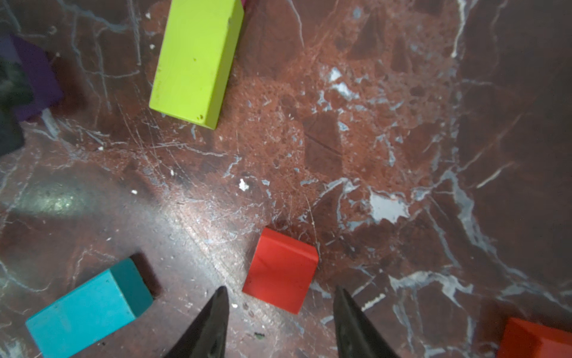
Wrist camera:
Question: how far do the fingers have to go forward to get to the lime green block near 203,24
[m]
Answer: I'd say 0.051m.

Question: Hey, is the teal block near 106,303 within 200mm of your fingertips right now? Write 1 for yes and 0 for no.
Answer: 1

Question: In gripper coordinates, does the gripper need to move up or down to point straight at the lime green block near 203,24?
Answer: You'd move up.

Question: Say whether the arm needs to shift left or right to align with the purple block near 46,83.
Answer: The answer is left.

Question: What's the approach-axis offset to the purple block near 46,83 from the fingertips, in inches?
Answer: Around 2.2in forward.

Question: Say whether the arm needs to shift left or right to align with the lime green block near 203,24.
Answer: Left, that's it.

